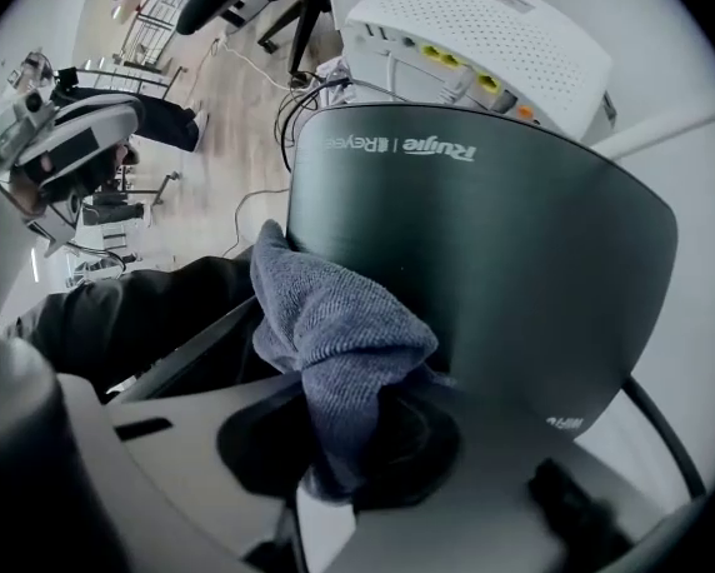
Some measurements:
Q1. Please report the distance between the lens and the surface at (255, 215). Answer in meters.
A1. Roughly 0.691m from the viewpoint.

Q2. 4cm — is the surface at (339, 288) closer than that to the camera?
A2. no

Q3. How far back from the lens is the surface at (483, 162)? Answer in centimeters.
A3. Depth: 6.6cm.

